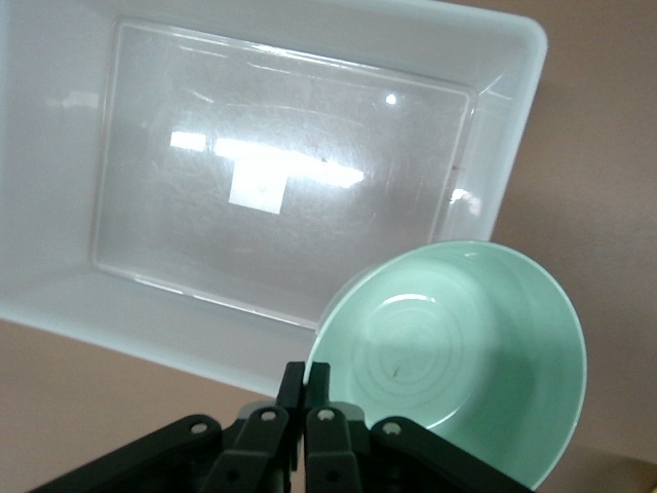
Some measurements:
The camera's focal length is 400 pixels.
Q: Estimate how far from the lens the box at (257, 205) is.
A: About 33.3 centimetres
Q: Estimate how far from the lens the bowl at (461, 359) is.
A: About 19.5 centimetres
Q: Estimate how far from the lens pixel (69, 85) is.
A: About 30.0 centimetres
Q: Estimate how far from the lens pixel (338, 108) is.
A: About 31.1 centimetres
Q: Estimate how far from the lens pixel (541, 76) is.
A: About 28.9 centimetres
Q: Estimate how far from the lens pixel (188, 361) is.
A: About 26.6 centimetres
